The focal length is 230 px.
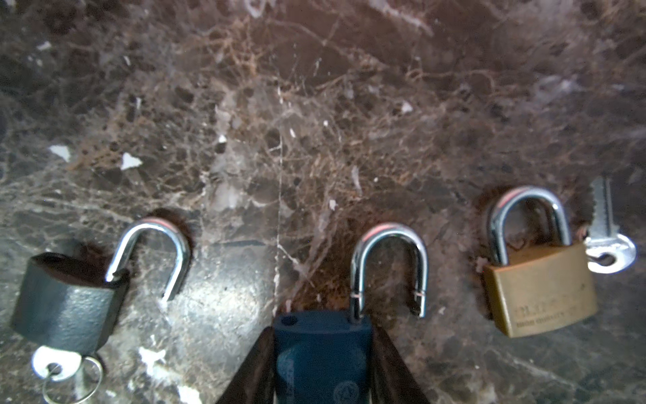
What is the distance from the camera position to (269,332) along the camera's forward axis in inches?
3.28

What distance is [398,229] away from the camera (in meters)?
0.087

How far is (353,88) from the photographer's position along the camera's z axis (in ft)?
0.284

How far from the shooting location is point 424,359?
0.098 m

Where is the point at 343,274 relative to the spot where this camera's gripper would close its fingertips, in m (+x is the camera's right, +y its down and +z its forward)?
(0.011, -0.025, 0.000)

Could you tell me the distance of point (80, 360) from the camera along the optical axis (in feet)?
0.310

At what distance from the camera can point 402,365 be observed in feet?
0.223

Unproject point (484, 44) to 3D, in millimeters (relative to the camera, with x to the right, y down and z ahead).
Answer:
(61, -58, 84)

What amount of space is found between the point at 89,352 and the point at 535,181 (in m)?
0.189

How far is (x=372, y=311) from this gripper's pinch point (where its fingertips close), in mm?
25

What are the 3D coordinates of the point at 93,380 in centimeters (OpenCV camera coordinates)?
(-10.2, 7.1, 10.1)

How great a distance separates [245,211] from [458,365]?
0.362 feet

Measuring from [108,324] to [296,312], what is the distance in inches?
2.99

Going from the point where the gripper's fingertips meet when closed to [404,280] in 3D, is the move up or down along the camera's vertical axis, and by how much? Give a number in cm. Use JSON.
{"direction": "up", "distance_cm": 2.3}

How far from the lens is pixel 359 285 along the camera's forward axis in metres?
0.088

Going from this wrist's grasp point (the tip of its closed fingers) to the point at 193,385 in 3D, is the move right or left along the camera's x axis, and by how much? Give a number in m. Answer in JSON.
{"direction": "left", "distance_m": 0.055}

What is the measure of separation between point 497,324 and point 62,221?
18.4cm

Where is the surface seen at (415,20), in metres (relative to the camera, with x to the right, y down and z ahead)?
(0.035, -0.066, 0.084)

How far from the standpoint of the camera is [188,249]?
91mm

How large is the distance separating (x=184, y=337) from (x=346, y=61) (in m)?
0.126

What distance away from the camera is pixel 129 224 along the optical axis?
3.67 inches
